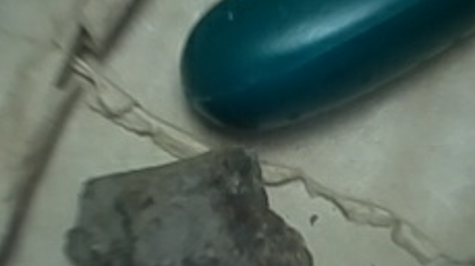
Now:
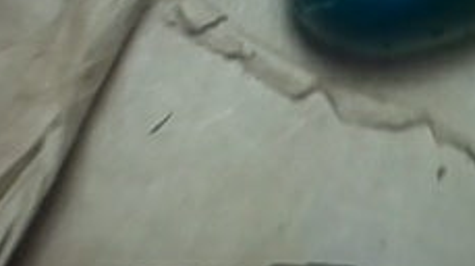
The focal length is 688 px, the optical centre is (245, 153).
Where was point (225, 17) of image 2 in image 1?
[136, 103]
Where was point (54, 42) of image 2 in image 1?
[1, 128]
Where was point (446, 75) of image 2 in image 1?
[317, 142]
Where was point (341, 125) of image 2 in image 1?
hidden
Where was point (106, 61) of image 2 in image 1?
[43, 142]
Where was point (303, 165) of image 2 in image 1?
hidden
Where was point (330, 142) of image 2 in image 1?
hidden
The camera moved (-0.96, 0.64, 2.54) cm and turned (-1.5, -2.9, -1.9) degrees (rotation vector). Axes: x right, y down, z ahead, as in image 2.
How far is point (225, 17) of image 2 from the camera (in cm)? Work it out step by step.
Same point in image 1: (136, 103)
Lens distortion: small
Corrected for the turn = (136, 103) rotated by (1.5, 2.9, 1.9) degrees = (173, 82)
Parallax in y = 82 - 17 = 65 px
Pixels from centre = 82 - 153 = -71 px
Depth = (focal length * move down - pixels from centre * move ahead) / parallax = (688 * 0.64 - (-71) * 2.54) / 65 = (440.32 - (-180.34)) / 65 = 620.66 / 65 = 9.5 cm
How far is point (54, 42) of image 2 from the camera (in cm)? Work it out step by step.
Same point in image 1: (1, 128)
Lens distortion: small
Corrected for the turn = (1, 128) rotated by (1.5, 2.9, 1.9) degrees = (40, 103)
Parallax in y = 103 - 42 = 61 px
Pixels from centre = 103 - 153 = -50 px
Depth = (focal length * move down - pixels from centre * move ahead) / parallax = (688 * 0.64 - (-50) * 2.54) / 61 = (440.32 - (-127)) / 61 = 567.32 / 61 = 9.3 cm
